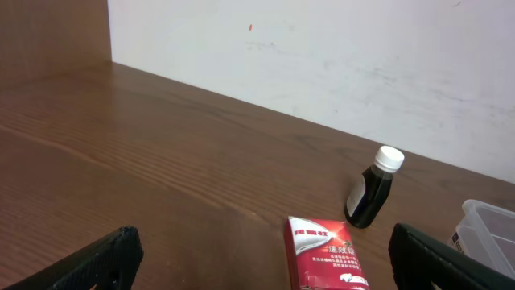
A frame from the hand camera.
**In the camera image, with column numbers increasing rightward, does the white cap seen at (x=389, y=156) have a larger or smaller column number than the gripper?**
larger

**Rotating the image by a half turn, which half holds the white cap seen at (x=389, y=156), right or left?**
left

